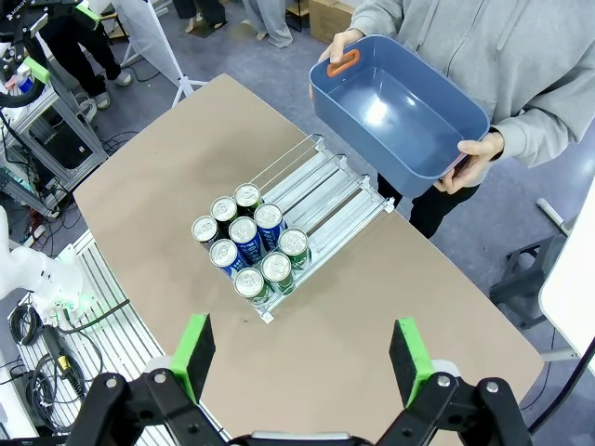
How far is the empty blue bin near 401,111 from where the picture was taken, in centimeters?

Around 58.9 centimeters

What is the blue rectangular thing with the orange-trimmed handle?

An empty plastic bin

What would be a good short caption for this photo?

Drink cans on a rack await a robot gripper as a person holds a bin nearby.

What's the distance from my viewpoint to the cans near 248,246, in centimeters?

Around 59.7 centimeters

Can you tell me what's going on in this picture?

Someone in a grey hoodie holds an empty container beside a brown table where drink cans stand on a slatted rack, with a robot gripper's black and green fingers in the foreground.

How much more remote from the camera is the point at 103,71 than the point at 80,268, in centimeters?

Around 140.6 centimeters

